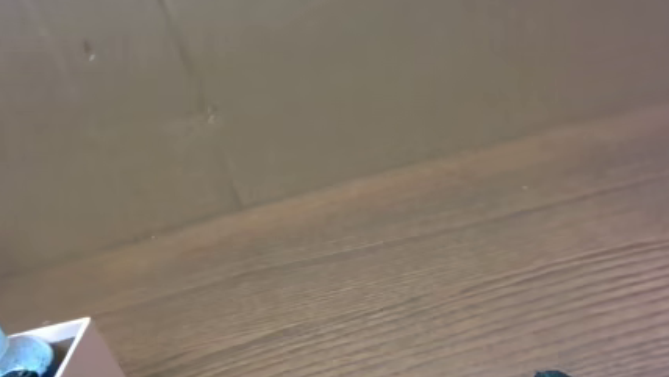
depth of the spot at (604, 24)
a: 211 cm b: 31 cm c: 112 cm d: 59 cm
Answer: d: 59 cm
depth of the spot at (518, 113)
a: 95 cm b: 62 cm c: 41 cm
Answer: b: 62 cm
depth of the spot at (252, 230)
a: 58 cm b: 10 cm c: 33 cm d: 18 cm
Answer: a: 58 cm
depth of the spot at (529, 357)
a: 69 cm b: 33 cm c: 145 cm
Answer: b: 33 cm
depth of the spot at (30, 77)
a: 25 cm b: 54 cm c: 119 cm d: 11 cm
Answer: b: 54 cm
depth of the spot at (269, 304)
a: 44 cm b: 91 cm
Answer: a: 44 cm
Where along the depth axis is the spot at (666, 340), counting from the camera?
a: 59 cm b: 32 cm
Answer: b: 32 cm
